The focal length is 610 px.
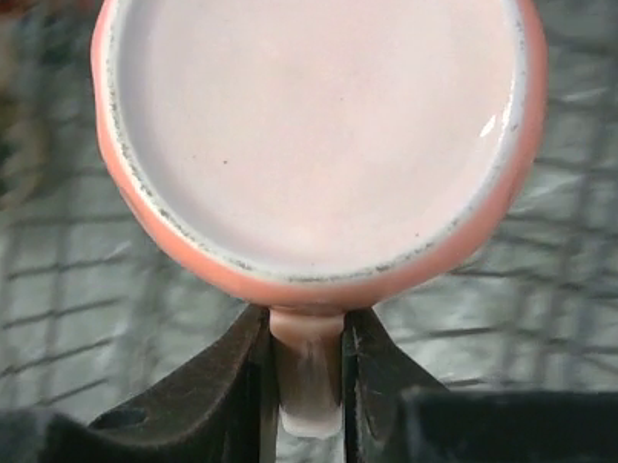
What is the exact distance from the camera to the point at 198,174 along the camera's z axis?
0.346ft

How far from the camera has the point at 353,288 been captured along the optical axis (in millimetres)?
104

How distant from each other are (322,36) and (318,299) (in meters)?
0.05

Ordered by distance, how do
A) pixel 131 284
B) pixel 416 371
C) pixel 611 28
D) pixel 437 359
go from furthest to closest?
1. pixel 131 284
2. pixel 437 359
3. pixel 611 28
4. pixel 416 371

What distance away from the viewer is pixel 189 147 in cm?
10.6

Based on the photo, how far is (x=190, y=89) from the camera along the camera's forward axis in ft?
0.35

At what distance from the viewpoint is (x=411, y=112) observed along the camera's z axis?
10.3cm

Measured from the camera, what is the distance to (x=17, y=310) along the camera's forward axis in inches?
18.75

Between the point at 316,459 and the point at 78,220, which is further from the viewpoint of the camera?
the point at 78,220

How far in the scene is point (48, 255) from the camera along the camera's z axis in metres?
0.46

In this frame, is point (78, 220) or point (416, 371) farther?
point (78, 220)

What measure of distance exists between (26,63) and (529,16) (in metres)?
0.44

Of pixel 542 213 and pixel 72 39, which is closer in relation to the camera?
pixel 542 213

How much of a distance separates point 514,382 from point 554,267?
0.208 feet

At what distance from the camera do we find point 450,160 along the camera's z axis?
0.10 metres

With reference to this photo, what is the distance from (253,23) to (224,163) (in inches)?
0.98

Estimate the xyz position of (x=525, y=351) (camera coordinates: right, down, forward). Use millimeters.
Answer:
(111, 62, 303)

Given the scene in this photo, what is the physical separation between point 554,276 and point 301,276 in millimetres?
229

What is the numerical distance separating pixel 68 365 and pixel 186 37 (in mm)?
405

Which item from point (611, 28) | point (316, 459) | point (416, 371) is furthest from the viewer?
point (316, 459)

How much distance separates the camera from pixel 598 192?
282 mm

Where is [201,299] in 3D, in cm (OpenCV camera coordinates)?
(-6.9, 4.4, 39.5)

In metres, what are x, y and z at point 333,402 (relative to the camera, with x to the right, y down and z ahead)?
(0.005, 0.036, 0.128)
